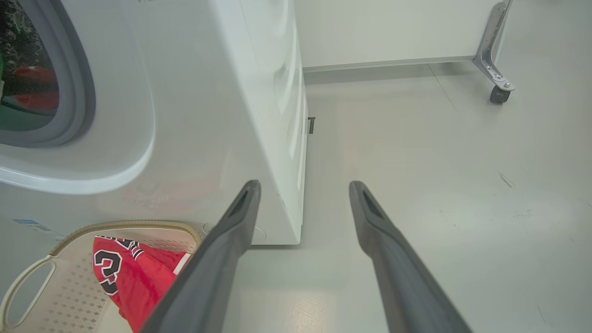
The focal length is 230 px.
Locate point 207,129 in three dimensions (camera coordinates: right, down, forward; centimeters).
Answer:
(-8.4, -3.5, 21.9)

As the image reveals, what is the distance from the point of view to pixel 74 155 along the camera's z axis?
11.43 inches

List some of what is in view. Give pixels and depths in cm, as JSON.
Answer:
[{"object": "castor wheel", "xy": [499, 94], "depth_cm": 64.2}, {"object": "basket", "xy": [60, 287], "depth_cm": 35.5}]

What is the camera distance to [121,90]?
20.9 cm

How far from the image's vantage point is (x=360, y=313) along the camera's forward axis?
14.20 inches

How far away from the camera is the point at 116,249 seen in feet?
1.136

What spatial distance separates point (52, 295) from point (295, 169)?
0.453 metres

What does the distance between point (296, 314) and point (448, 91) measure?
78.4cm

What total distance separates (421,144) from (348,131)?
19.4 cm

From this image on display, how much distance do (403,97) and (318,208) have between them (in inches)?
19.70

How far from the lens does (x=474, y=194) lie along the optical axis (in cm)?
47.5

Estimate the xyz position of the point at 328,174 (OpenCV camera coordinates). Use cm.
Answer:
(8.4, 2.2, 56.3)

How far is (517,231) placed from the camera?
410 millimetres

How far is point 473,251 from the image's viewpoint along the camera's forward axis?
1.313 feet

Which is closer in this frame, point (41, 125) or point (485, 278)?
point (41, 125)

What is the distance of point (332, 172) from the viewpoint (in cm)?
56.5

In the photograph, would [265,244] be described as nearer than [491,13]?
Yes

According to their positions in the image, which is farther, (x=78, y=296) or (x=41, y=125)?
(x=78, y=296)
